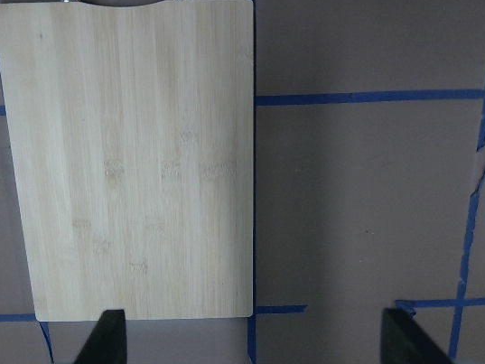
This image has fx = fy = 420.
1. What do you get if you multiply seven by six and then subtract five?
Thirty-seven
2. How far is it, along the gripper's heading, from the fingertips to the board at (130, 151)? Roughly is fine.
The forward offset of the board at (130, 151) from the gripper's fingertips along the gripper's axis is 26 cm.
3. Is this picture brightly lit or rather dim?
The picture is rather dim, with the grey surface looking dark and shadowy.
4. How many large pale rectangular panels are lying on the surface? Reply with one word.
One
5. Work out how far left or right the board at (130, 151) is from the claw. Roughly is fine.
Measured left/right from the fingertips, the board at (130, 151) sits 10 cm to the left.
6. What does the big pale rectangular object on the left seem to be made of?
It seems to be made of light-coloured wood, possibly bamboo.
